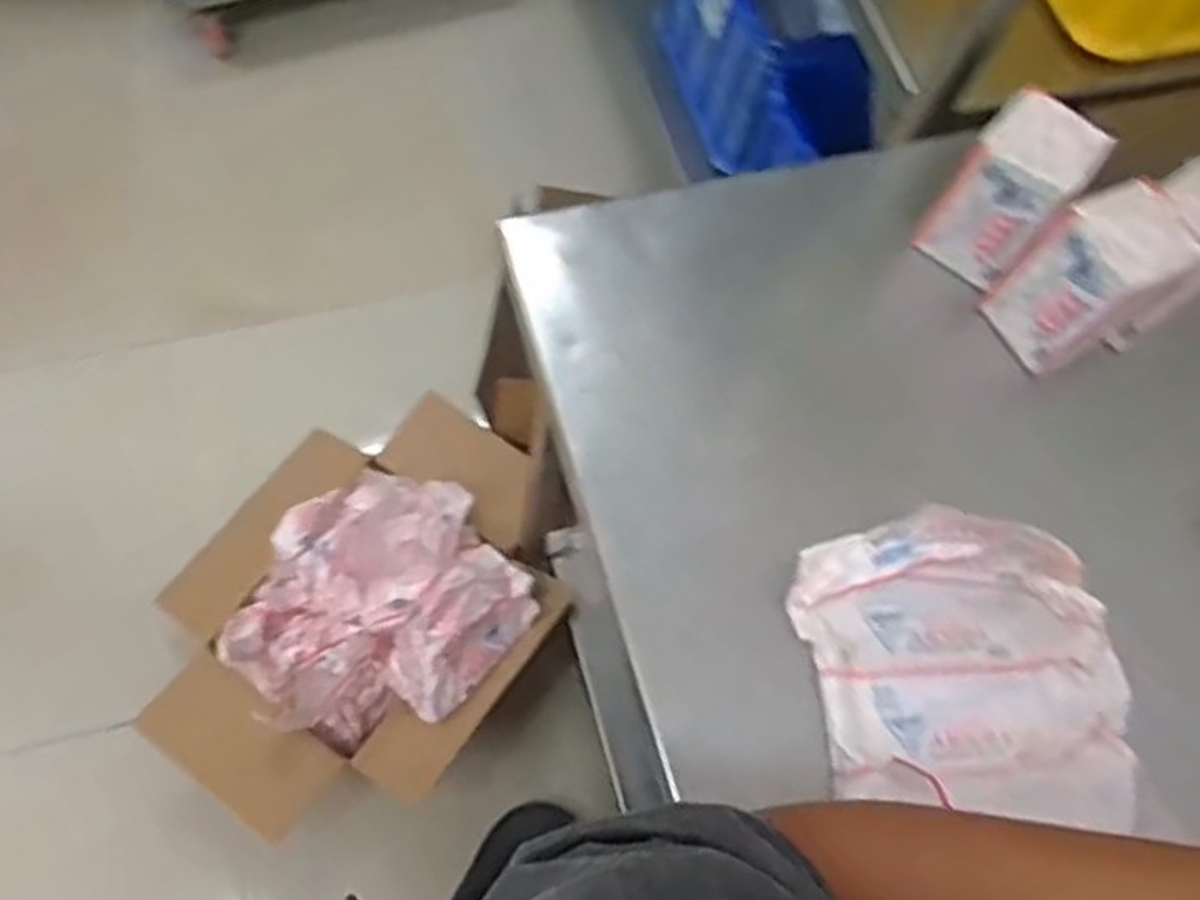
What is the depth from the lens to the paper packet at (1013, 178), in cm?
69.4
